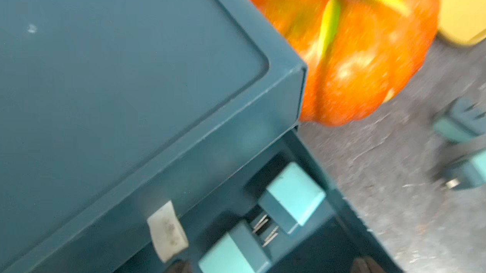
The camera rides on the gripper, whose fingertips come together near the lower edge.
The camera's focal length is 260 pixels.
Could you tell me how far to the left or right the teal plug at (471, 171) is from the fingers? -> Right 0.210 metres
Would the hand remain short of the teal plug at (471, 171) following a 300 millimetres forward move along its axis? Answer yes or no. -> No
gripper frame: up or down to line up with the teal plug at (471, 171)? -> Down
